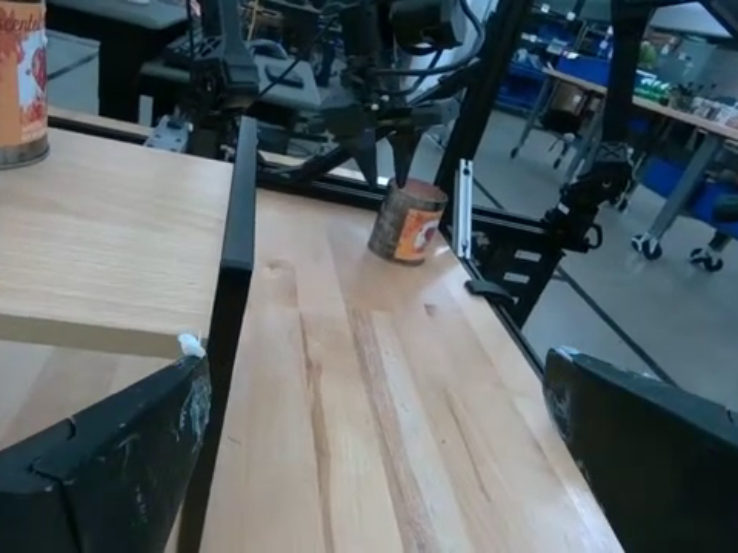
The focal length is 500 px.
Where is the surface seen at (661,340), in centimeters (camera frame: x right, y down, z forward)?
(148.4, 32.6, 264.5)

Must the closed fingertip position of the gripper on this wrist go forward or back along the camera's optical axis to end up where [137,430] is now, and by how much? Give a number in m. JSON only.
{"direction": "back", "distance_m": 0.038}

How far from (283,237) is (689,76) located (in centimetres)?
473.2

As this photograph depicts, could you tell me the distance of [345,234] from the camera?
0.653 m

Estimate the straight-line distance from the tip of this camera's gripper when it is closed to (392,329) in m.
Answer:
0.381

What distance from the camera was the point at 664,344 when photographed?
2.616 m

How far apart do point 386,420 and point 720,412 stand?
31.4 centimetres

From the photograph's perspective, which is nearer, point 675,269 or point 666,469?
point 666,469

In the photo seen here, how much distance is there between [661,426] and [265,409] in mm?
304

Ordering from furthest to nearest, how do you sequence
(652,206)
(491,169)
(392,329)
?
(652,206), (491,169), (392,329)

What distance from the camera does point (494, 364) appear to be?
487mm

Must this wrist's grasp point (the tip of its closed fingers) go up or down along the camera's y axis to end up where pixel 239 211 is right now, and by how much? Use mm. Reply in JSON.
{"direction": "up", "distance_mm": 46}

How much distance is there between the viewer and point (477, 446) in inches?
15.00

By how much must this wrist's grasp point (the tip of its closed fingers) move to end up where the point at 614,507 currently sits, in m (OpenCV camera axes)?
(0.041, 0.020, -0.021)

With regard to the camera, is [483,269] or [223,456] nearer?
[223,456]

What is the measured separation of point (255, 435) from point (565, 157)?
5786 millimetres

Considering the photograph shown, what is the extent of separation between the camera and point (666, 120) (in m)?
3.935

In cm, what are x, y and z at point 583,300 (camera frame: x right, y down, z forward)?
(116.7, 13.2, 282.4)

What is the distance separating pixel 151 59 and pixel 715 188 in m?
3.954

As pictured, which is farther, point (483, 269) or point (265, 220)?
point (483, 269)

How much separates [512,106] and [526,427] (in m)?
5.825

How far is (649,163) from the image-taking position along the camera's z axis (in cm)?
408.8

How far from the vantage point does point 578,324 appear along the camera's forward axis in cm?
254.4

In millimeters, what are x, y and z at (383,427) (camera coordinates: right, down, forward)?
(10, 112, 369)

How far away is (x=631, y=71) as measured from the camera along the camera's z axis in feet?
2.398

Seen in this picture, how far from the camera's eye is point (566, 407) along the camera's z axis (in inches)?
4.02

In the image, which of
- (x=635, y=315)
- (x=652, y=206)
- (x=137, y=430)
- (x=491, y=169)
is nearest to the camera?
(x=137, y=430)
